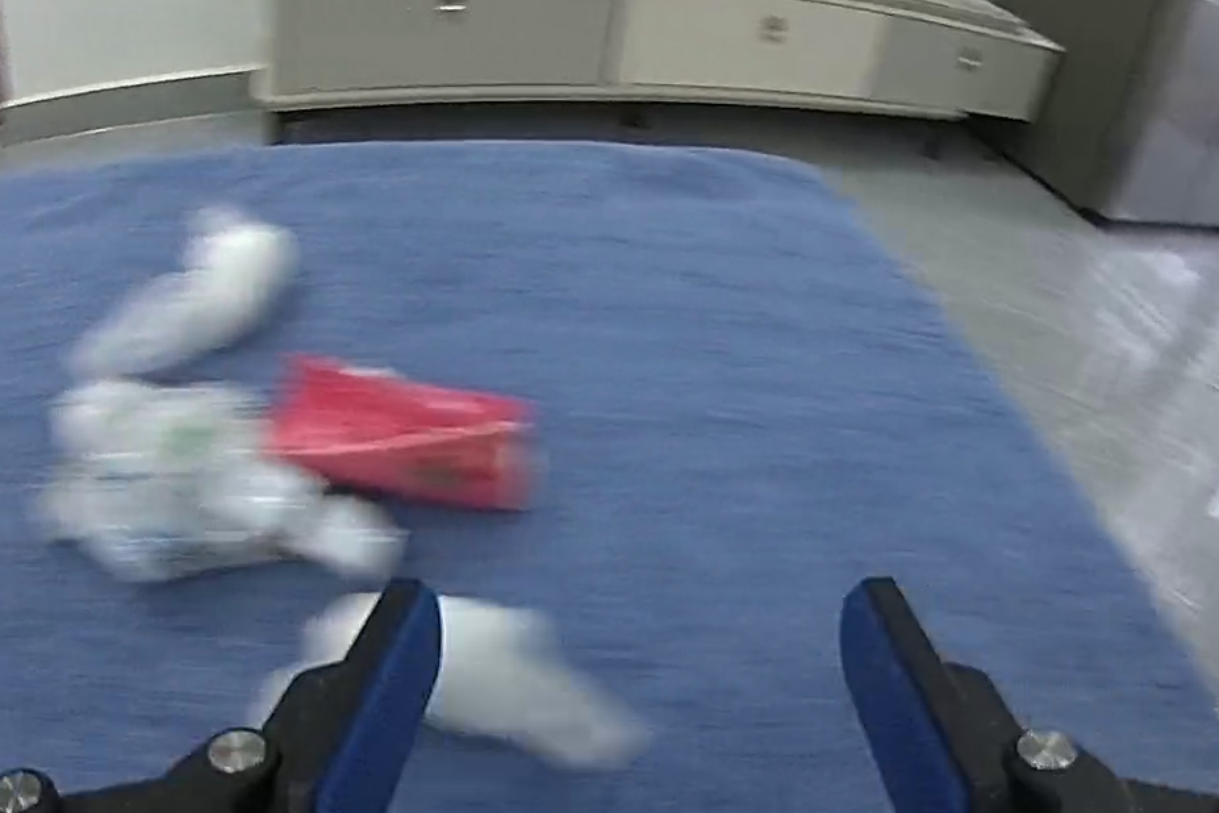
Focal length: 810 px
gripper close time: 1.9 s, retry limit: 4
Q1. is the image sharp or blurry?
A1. It's blurry, with clear motion blur on the items lying on the cloth.

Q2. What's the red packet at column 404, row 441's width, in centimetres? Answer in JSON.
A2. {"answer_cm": 3.4}

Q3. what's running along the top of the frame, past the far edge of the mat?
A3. A low, whitish cabinet with drawer fronts and small handles.

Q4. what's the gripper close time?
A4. The gripper close time is 1.9 s.

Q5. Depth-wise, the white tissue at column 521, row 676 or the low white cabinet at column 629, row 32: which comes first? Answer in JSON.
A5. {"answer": "white tissue"}

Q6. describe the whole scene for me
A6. A two-fingered gripper is over a blue cloth or mat with a red packet and several crumpled white items on its left side. Beyond it are a shiny pale floor and a low whitish cabinet with drawers.

